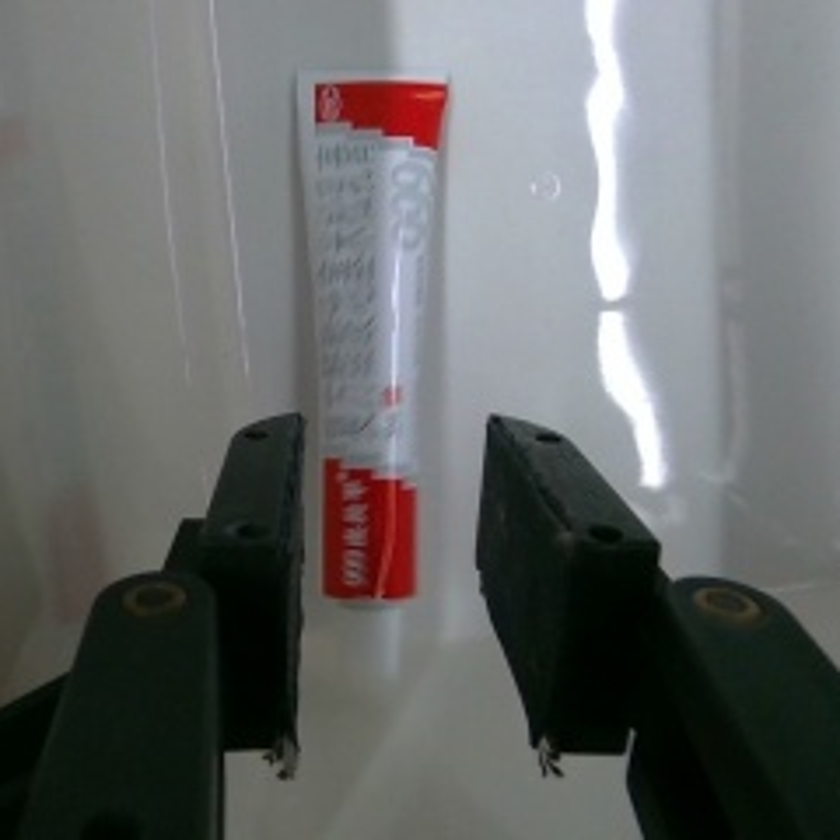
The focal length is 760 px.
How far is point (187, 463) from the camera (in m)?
0.193
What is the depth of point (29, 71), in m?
0.181
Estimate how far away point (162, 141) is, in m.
0.183
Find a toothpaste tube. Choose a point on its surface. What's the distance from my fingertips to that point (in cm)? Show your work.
Where the fingertips would meet: pixel (377, 464), depth ≈ 11.2 cm
Toothpaste tube: pixel (365, 113), depth ≈ 17.2 cm
Forward = object depth − fingertip depth = 17.2 − 11.2 = 6.0 cm
Right of the fingertips ≈ 0.2 cm
Down from the fingertips ≈ -7.6 cm
Total distance = √(forward² + right² + down²) = √(6.0² + 0.2² + (-7.6)²) = 9.7 cm
